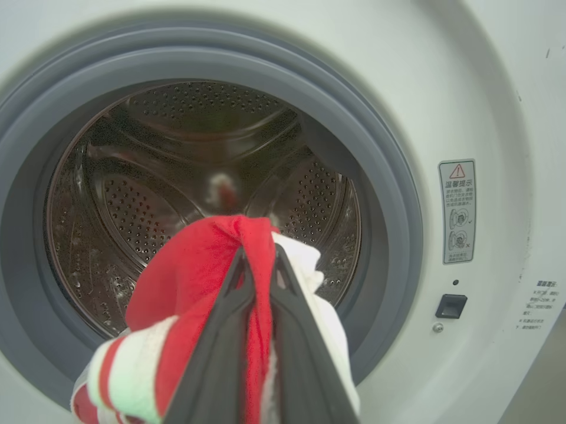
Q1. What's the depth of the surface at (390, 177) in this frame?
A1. The surface at (390, 177) sits about 20.1 cm away.

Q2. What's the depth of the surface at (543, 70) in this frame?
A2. The surface at (543, 70) sits about 17.1 cm away.

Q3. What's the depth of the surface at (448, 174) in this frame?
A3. The surface at (448, 174) sits about 19.8 cm away.

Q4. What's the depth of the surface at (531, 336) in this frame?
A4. The surface at (531, 336) sits about 23.8 cm away.

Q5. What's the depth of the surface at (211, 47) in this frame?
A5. The surface at (211, 47) sits about 17.1 cm away.

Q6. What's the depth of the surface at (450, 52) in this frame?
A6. The surface at (450, 52) sits about 17.2 cm away.

